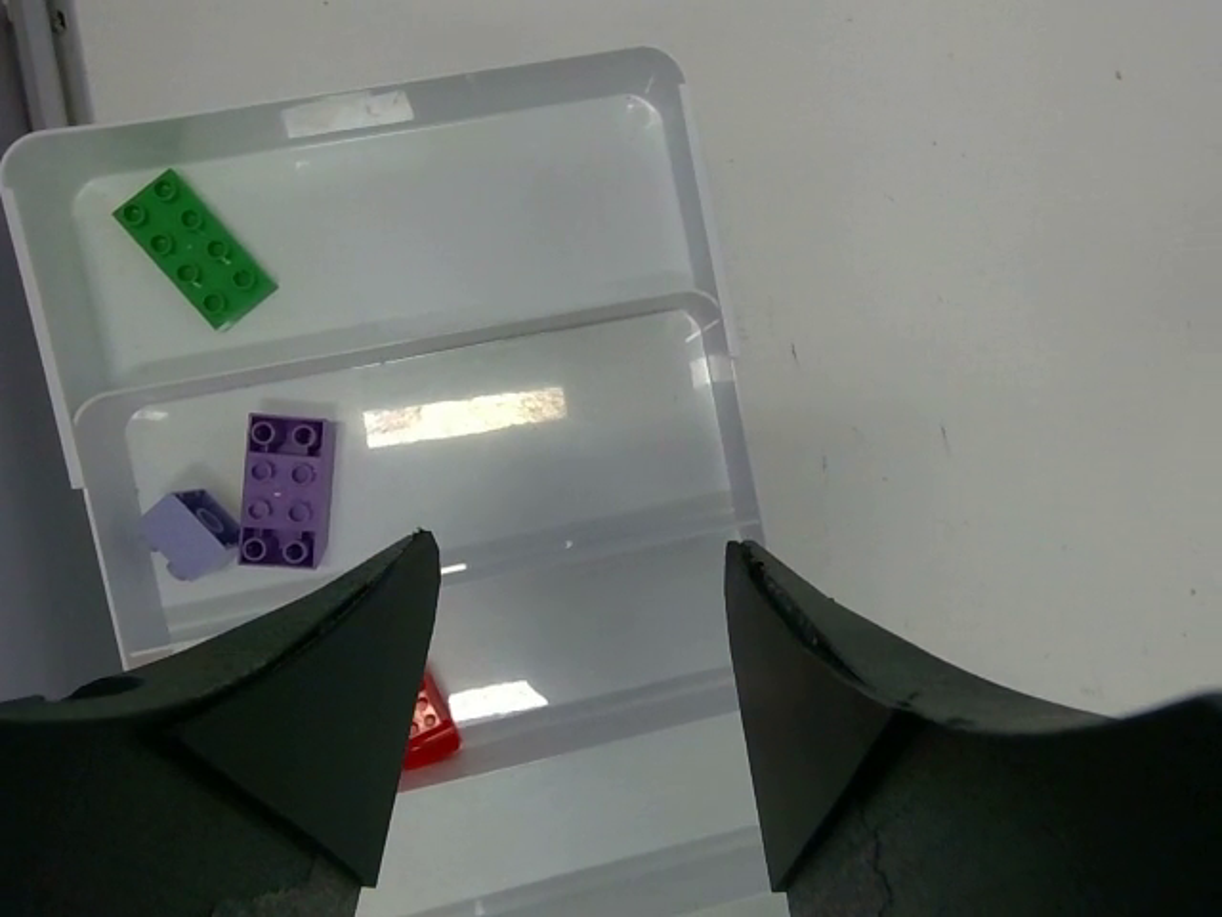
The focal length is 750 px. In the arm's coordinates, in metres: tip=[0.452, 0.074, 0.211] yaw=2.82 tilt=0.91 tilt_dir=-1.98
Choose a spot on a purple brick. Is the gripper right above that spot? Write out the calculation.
Purple brick: at (287, 491)
Going straight down, the gripper lands at: (554, 511)
Error right in the picture ≈ -0.111 m
Error up in the picture ≈ 0.008 m
Picture right, in the arm's axes = (cos(yaw), sin(yaw)) = (cos(2.82), sin(2.82)) = (-0.949, 0.316)
Picture up, in the arm's axes = (-sin(yaw), cos(yaw)) = (-0.316, -0.949)
Move = error right · picture right + error up · picture up = -0.111 · (-0.949, 0.316) + 0.008 · (-0.316, -0.949) = (0.103, -0.043) m
New position = tip + move = (0.452, 0.074) + (0.103, -0.043) = (0.555, 0.031) m
Length of the move = √(0.103² + (-0.043)²) = 0.112 m
Lined up (within 0.02 m)? 0.112 ≥ 0.02, so no
